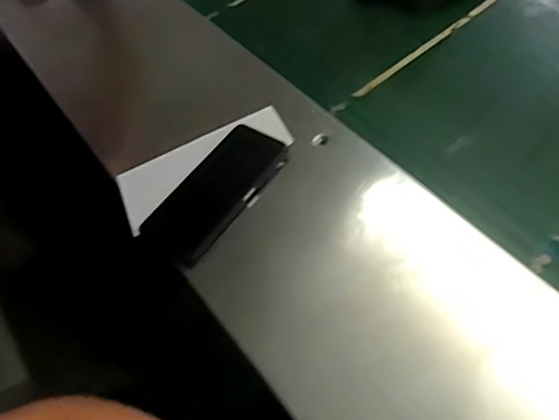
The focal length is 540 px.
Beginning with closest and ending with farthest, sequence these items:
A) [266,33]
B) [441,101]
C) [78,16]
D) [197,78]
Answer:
[441,101] → [266,33] → [78,16] → [197,78]

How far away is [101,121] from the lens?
6.228 feet

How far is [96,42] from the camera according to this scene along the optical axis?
1581mm

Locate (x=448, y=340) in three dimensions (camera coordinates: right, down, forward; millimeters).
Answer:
(145, 110, 460)

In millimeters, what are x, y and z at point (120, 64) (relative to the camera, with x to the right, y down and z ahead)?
(-483, -455, 1727)

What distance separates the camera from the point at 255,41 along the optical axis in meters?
0.930

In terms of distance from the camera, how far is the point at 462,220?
0.521 metres

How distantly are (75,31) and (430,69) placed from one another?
1.090m

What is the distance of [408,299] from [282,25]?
606mm

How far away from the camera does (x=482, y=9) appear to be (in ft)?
2.361

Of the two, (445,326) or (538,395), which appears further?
(445,326)

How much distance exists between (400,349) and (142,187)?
33.0cm

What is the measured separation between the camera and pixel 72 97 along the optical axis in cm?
173.9

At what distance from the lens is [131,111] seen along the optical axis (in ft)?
6.347

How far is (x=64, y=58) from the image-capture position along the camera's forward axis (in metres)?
1.560

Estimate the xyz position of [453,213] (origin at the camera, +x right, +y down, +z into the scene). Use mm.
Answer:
(174, 4, 526)

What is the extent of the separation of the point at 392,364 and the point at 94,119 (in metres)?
1.636

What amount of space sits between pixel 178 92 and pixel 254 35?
110.1cm

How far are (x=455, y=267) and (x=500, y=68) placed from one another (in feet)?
1.068

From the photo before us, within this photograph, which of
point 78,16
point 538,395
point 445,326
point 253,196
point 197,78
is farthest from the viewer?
point 197,78

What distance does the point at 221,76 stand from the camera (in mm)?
2021

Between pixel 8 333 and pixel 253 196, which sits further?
pixel 8 333
